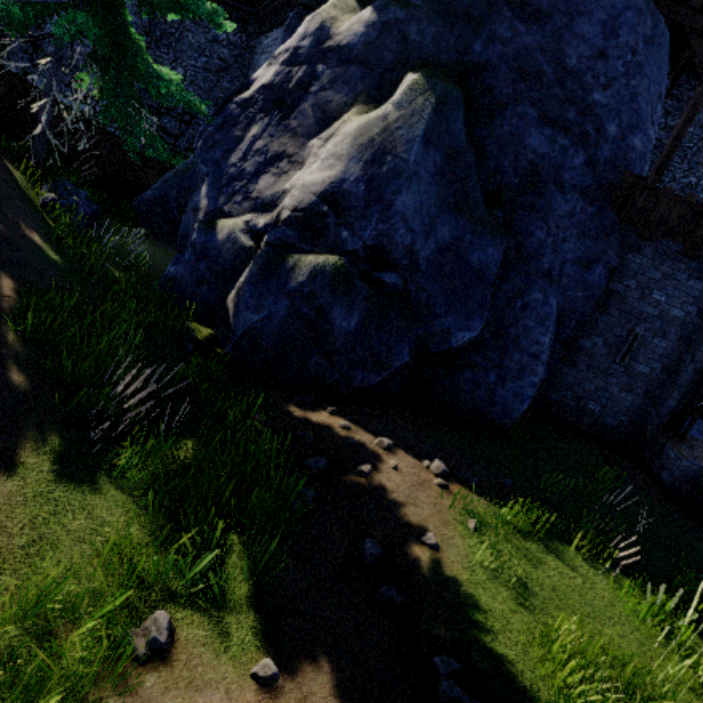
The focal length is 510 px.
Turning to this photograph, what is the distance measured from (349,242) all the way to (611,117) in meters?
6.81

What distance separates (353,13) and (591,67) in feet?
18.1

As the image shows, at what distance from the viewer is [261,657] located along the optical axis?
427 cm

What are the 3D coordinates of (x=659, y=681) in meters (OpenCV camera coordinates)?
(3.28, 3.50, 5.43)

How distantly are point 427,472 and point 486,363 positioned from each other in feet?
11.3

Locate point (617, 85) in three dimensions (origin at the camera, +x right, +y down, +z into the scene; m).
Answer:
(5.85, -5.85, 10.79)

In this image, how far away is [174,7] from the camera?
11.0 m

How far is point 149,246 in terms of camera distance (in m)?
13.2

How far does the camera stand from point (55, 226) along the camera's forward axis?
9.02 metres

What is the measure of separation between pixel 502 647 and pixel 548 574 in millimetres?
1698

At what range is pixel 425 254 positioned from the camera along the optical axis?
922 centimetres

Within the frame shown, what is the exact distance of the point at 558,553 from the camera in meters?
6.96

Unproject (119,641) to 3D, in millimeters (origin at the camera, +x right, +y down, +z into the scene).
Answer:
(-1587, 1981, 3648)

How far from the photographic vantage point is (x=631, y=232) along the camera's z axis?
11166 millimetres

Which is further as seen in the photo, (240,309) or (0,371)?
(240,309)

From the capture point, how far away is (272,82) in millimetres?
11380

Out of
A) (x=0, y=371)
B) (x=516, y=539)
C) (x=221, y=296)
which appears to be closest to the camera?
(x=0, y=371)

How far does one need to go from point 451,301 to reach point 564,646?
5.81 metres

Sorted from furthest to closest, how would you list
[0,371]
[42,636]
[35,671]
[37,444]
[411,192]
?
[411,192], [0,371], [37,444], [42,636], [35,671]

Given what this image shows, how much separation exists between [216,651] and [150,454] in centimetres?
219

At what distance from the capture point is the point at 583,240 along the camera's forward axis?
426 inches

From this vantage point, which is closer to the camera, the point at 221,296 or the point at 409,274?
the point at 409,274
